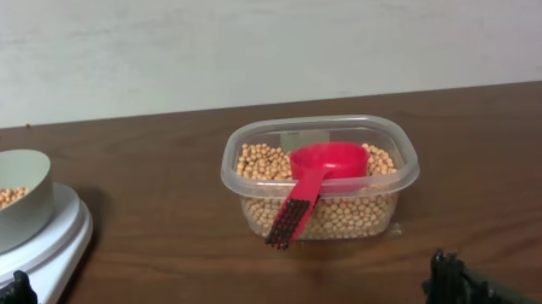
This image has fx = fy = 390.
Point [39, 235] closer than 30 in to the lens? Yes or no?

yes

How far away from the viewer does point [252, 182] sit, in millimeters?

306 mm

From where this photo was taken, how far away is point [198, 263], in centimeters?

33 cm

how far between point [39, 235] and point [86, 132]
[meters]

0.30 m

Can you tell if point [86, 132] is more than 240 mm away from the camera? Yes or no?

yes

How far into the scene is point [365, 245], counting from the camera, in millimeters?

342 mm

